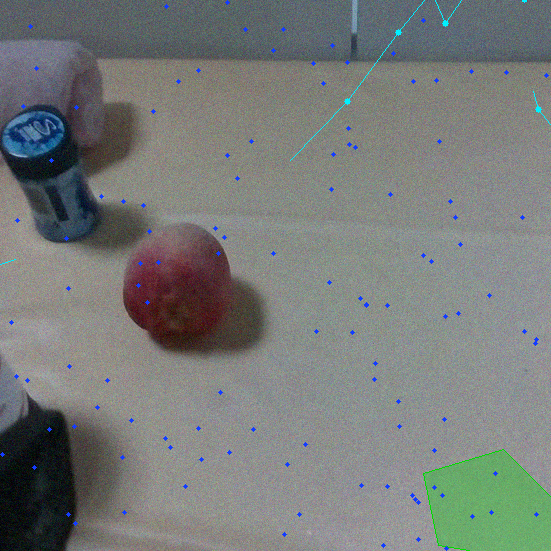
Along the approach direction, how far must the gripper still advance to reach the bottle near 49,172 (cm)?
36.2
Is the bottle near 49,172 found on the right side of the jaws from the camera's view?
nope
